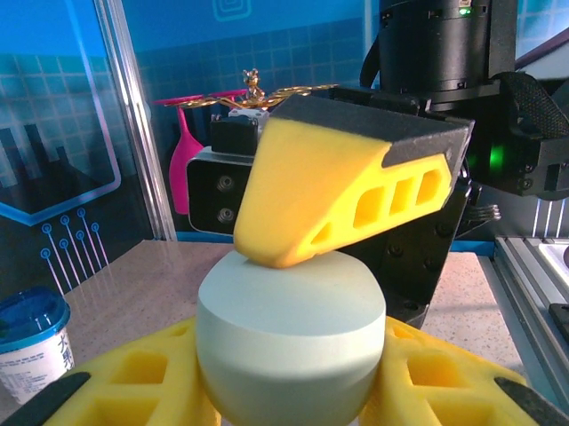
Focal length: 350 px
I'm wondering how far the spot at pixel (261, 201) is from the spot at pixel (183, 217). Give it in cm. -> 79.9 centimeters.
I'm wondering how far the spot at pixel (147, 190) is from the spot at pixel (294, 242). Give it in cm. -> 79.5 centimeters.
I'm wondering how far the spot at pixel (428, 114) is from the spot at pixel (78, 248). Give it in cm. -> 69.0 centimeters.
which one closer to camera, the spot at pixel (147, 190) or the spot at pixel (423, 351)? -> The spot at pixel (423, 351).
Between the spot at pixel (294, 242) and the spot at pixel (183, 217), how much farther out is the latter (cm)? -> 76.8 centimeters.
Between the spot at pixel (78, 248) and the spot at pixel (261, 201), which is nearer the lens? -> The spot at pixel (261, 201).
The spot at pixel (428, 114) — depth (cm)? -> 12.6 centimeters.
